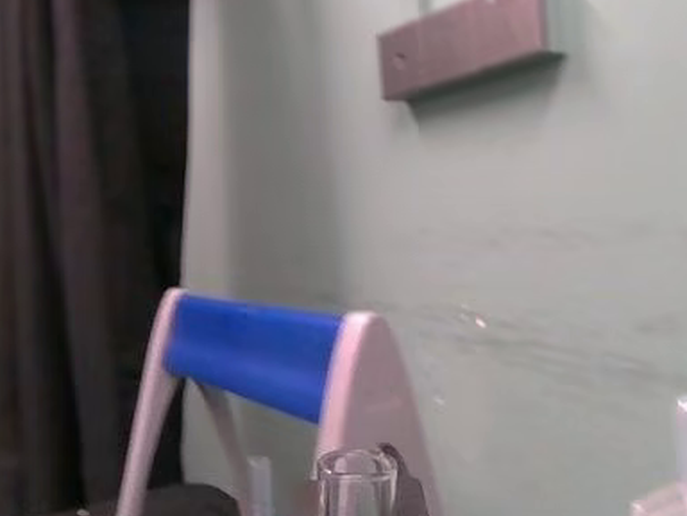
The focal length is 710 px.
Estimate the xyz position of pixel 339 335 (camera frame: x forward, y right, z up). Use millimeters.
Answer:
(438, -3, -48)

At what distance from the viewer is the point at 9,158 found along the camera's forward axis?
1.105 m

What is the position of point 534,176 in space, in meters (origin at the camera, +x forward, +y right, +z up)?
(0.781, 0.208, 0.089)

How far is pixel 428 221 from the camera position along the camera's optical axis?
92.0 cm

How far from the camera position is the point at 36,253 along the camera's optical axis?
1.073 metres

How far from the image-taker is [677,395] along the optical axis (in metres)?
0.667

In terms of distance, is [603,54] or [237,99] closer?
[603,54]

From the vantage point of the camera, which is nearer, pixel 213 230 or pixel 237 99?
pixel 237 99

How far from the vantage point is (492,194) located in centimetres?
82.8

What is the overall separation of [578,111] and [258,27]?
685 mm

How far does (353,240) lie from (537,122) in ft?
1.195

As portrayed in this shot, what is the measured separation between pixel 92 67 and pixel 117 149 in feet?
0.405

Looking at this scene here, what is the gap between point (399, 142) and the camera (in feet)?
3.131

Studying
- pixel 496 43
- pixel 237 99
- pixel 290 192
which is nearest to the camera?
pixel 496 43

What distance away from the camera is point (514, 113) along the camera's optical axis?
79.6 centimetres

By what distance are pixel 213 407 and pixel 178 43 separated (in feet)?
2.795

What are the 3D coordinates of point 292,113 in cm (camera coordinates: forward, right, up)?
(116.1, -8.5, 23.8)

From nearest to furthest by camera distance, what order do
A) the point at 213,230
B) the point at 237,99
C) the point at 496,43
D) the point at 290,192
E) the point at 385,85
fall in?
the point at 496,43 < the point at 385,85 < the point at 290,192 < the point at 237,99 < the point at 213,230

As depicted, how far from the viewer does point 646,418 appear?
69.5 cm

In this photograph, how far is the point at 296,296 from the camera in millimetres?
1198

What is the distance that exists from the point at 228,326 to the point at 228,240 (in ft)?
2.748

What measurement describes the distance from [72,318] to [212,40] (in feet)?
2.163

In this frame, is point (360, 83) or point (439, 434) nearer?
point (439, 434)
